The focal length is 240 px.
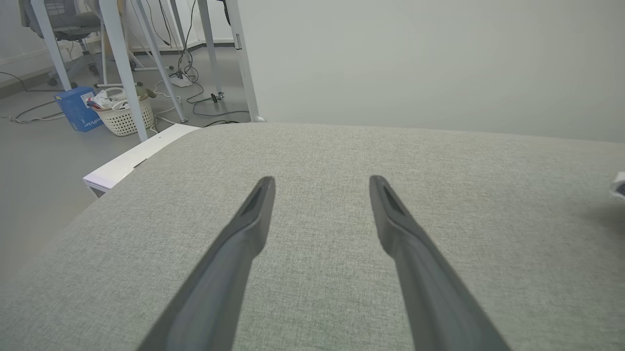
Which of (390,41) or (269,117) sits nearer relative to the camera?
(390,41)

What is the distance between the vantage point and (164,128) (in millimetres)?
1185

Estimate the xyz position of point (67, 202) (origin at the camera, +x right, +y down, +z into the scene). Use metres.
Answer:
(-0.859, 0.122, 0.796)

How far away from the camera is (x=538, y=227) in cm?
19.1

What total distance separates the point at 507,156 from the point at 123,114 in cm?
138.8

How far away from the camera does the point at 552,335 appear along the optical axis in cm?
13.2

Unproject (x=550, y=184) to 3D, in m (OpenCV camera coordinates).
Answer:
(0.240, 0.016, 0.232)

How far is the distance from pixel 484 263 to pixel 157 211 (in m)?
0.29

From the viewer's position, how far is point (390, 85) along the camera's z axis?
53.7cm

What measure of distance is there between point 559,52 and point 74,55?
9.924 ft

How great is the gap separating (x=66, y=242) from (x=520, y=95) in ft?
2.50

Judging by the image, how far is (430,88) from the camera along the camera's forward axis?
20.46 inches

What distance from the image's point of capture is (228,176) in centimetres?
27.4

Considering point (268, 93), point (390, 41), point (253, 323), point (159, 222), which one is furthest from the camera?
point (268, 93)

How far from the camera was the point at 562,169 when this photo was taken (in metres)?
0.25

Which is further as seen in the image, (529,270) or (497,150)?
(497,150)

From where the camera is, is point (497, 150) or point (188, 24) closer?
point (497, 150)

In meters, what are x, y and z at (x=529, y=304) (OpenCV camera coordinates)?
(0.139, 0.088, 0.146)

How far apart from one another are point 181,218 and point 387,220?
0.21 meters

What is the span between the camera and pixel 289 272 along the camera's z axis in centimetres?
17.5

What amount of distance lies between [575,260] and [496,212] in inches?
2.33

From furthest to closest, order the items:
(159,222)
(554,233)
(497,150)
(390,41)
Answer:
(390,41) > (497,150) > (159,222) > (554,233)

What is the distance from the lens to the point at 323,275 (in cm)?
17.2
